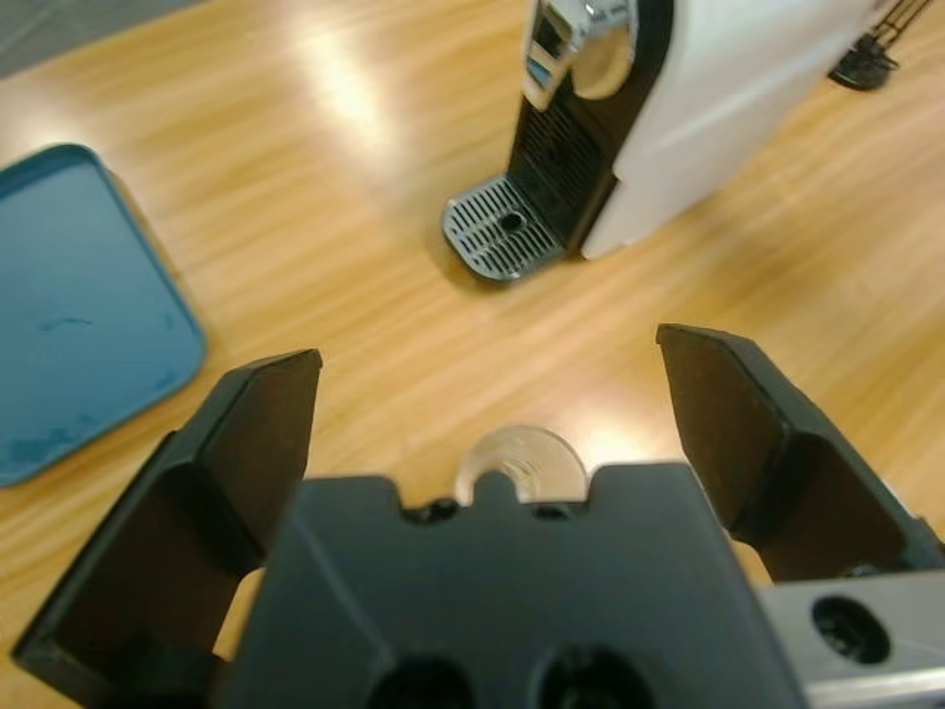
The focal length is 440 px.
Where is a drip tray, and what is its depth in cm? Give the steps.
Location: (493, 229)
Edges: (464, 192), (528, 273)
Size in pixels = √((528 - 464)² + (273 - 192)²) = 103 px
Real size ≈ 8.3 cm
Distance from the camera = focal length · real size / size in pixels = 440 · 8.3 / 103 = 35.5 cm
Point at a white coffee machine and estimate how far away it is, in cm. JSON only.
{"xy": [651, 96], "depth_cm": 21.3}
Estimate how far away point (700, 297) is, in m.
0.375
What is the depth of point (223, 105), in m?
0.374
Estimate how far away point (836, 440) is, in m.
0.070
